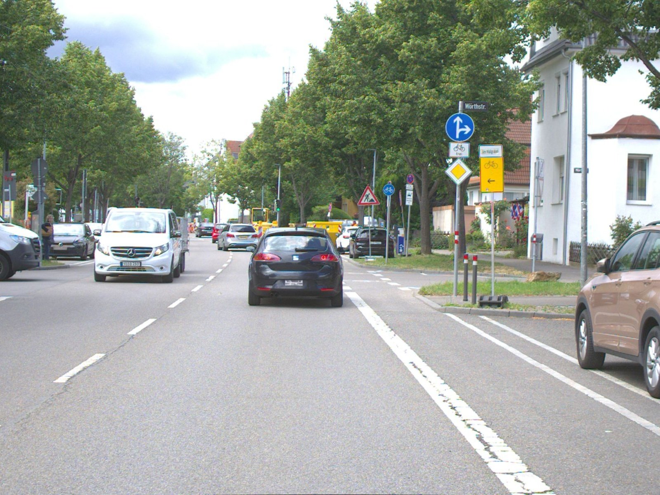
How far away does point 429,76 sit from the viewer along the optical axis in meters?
48.1

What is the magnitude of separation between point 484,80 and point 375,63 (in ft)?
16.7

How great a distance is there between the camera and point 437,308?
25.9 meters

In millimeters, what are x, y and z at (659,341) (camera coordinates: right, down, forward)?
(2922, 829, 12544)

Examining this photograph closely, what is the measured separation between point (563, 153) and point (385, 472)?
44.6 meters

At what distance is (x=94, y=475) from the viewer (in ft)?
27.7

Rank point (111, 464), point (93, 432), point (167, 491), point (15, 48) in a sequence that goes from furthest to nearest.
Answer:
1. point (15, 48)
2. point (93, 432)
3. point (111, 464)
4. point (167, 491)

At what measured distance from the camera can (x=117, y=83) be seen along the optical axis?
71950 millimetres

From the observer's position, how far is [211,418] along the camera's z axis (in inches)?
430

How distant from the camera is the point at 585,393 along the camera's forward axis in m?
13.0

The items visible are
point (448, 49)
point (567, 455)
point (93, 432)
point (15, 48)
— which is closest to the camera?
point (567, 455)

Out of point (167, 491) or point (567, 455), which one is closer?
point (167, 491)

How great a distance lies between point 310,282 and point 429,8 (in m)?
25.8

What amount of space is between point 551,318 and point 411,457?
46.8 ft

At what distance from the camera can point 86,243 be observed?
53.4 meters

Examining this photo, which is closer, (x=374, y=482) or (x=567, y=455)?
(x=374, y=482)

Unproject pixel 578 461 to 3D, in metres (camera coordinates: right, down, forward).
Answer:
(1.61, 1.38, 9.21)

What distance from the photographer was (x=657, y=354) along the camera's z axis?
1266cm

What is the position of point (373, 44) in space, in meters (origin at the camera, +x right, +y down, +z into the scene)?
(1.55, -7.09, 49.74)

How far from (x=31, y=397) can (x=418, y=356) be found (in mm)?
5547

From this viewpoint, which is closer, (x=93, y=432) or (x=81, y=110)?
(x=93, y=432)

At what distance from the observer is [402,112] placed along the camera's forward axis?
46.4 m

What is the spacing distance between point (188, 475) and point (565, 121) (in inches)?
1778
